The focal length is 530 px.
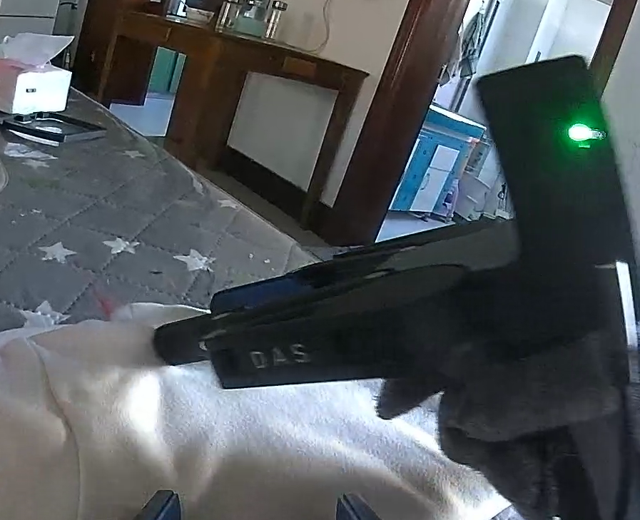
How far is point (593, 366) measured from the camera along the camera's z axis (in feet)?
0.436

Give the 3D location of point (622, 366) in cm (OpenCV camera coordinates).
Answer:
(8.2, 2.4, 12.4)

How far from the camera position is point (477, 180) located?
380.0 centimetres

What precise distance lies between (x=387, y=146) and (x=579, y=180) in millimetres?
2214

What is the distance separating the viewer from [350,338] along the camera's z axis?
0.152m

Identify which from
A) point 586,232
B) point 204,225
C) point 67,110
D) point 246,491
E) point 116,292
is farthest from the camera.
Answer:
point 67,110

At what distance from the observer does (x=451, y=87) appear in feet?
11.606

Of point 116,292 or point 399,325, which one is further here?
point 116,292

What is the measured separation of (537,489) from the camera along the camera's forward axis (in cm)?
15.4

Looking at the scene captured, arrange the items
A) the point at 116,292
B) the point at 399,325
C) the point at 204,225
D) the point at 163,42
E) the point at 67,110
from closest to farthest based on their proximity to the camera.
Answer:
the point at 399,325 < the point at 116,292 < the point at 204,225 < the point at 67,110 < the point at 163,42

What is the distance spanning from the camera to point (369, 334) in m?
0.150

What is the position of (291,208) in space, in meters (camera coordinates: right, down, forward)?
(-0.132, -0.246, 2.521)

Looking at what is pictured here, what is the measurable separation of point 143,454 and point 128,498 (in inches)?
0.73

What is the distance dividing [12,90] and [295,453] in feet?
1.843

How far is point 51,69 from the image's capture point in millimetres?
565

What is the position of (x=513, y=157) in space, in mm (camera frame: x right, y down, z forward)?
(50, -28, 130)

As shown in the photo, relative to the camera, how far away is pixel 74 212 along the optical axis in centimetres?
36.2

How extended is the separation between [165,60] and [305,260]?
12.823 ft

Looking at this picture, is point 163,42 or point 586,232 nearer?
point 586,232

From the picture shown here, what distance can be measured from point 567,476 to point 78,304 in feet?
0.799

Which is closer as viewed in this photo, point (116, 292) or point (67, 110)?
point (116, 292)

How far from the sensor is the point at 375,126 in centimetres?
219.1

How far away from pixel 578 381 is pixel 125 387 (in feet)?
0.504
